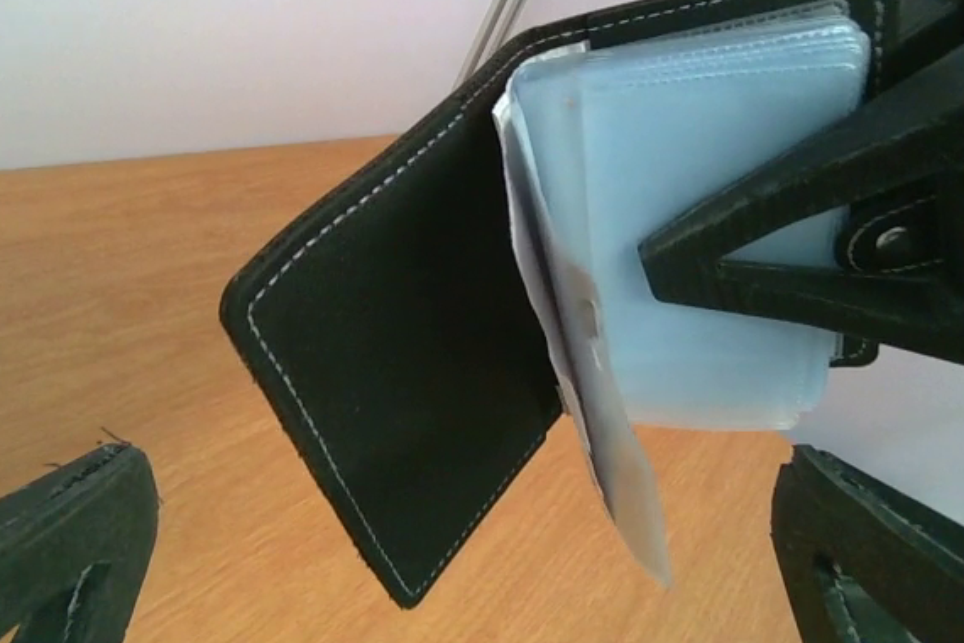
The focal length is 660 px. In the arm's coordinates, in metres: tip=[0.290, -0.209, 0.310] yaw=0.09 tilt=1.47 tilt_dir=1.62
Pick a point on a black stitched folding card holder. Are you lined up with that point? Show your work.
Black stitched folding card holder: at (381, 322)
Where the gripper would land if it went straight down: below the picture
Error right in the picture ≈ -0.014 m
Error up in the picture ≈ 0.042 m
Picture right, in the arm's axes = (cos(yaw), sin(yaw)) = (cos(0.09), sin(0.09)) = (0.996, 0.090)
Picture up, in the arm's axes = (-sin(yaw), cos(yaw)) = (-0.090, 0.996)
Move = error right × picture right + error up × picture up = -0.014 × (0.996, 0.090) + 0.042 × (-0.090, 0.996) = (-0.018, 0.041) m
Goal = tip + move = (0.290, -0.209) + (-0.018, 0.041) = (0.272, -0.168) m
Distance to move = √((-0.018)² + 0.041²) = 0.045 m
Lined up (within 0.02 m)? 0.045 ≥ 0.02, so no
